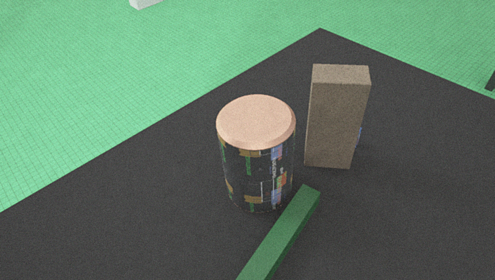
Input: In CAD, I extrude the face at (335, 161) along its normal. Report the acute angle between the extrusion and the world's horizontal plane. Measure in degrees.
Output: 0
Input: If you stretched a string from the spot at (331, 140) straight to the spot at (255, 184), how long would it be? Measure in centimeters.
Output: 10
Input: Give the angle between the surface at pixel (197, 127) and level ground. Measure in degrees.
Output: 0
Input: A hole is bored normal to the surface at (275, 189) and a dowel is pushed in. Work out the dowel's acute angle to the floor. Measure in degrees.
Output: 0
